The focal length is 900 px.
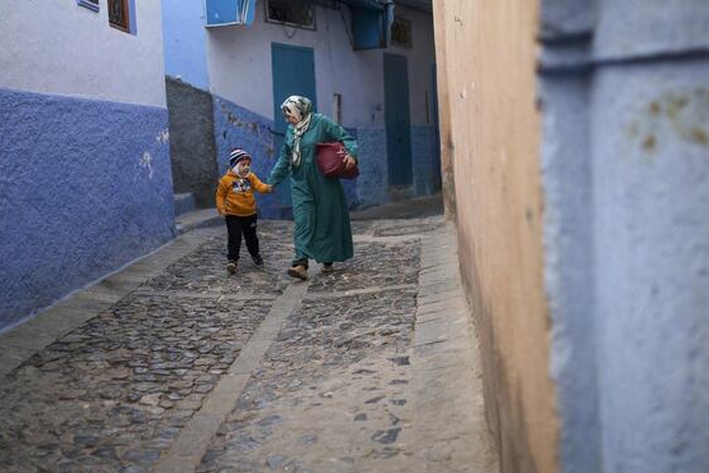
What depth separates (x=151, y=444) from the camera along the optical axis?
13.8ft

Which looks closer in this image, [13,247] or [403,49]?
[13,247]

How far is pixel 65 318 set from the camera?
21.3 ft

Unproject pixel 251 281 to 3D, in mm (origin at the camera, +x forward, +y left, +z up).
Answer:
(7986, 919, -401)

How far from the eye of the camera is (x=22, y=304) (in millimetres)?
6285

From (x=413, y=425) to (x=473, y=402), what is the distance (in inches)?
11.1

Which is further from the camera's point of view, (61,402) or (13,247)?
(13,247)

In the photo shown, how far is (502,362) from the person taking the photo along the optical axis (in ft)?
8.05

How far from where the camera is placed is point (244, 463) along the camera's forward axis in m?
3.84

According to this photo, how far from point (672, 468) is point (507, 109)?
2.60ft

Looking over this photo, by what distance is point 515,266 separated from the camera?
1915 millimetres

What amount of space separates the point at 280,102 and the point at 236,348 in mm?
8577

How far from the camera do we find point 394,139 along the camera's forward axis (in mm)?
18268

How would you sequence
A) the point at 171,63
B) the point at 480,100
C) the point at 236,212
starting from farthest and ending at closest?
the point at 171,63 > the point at 236,212 > the point at 480,100

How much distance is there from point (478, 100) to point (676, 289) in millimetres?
1494

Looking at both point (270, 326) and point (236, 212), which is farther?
point (236, 212)

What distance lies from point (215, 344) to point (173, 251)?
366 centimetres

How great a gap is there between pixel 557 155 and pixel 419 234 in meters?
8.67

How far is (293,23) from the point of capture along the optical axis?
574 inches

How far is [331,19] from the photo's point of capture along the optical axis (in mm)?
15689

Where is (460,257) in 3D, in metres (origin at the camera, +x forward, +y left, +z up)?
(6.52, -0.76, -0.15)

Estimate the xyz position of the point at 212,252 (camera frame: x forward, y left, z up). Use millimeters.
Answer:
(9376, 1482, -166)

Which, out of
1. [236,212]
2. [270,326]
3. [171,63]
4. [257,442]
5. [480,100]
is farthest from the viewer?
[171,63]
